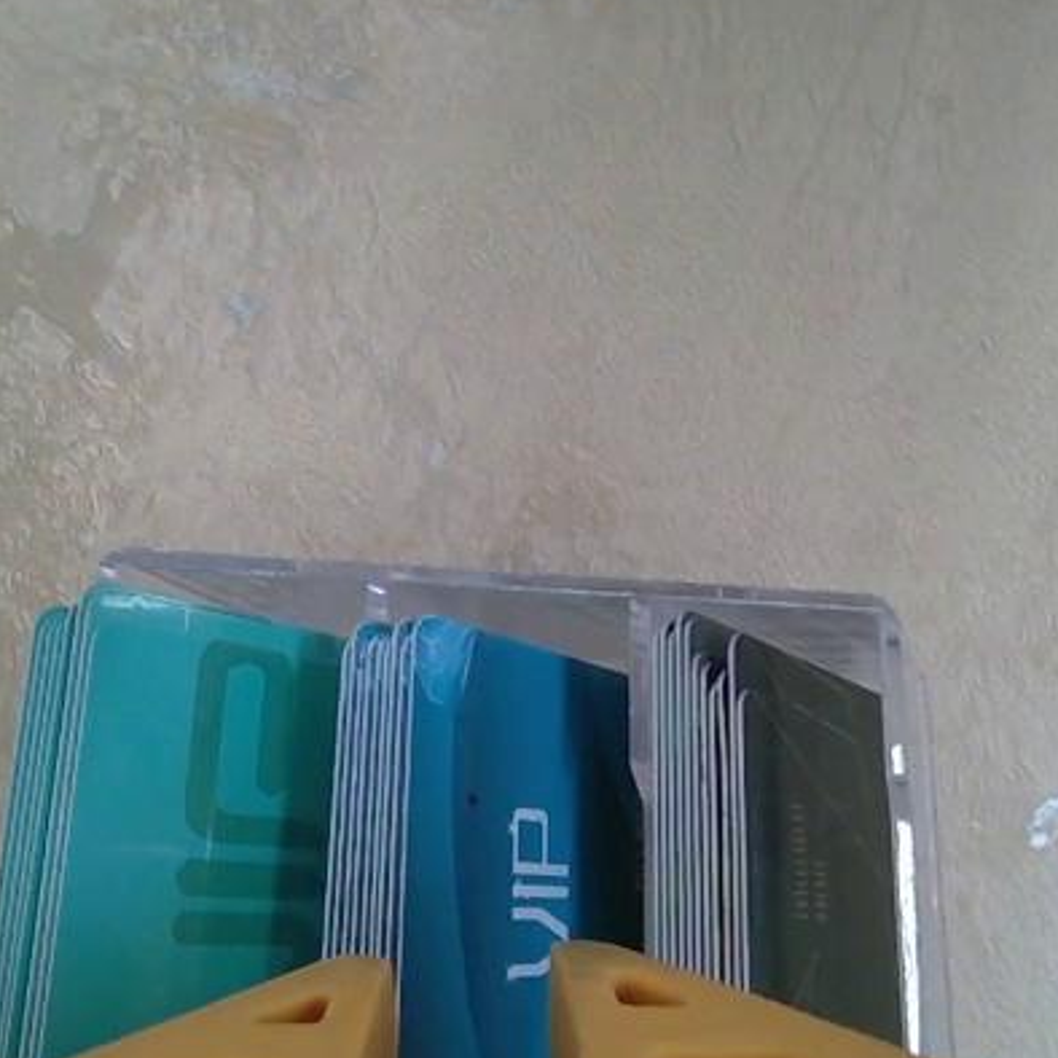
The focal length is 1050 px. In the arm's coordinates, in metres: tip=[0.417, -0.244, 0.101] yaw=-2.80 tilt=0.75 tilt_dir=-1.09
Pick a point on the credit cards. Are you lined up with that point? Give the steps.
Credit cards: pixel (506, 777)
Spot straight below the gripper: (492, 973)
Error right in the picture ≈ 0.001 m
Error up in the picture ≈ 0.024 m
Picture right, in the arm's axes = (cos(yaw), sin(yaw)) = (cos(-2.80), sin(-2.80)) = (-0.942, -0.335)
Picture up, in the arm's axes = (-sin(yaw), cos(yaw)) = (0.335, -0.942)
Move = error right × picture right + error up × picture up = 0.001 × (-0.942, -0.335) + 0.024 × (0.335, -0.942) = (0.007, -0.023) m
Target = tip + move = (0.417, -0.244) + (0.007, -0.023) = (0.424, -0.267) m
Length of the move = √(0.007² + (-0.023)²) = 0.024 m
Lined up (within 0.02 m)? 0.024 ≥ 0.02, so no
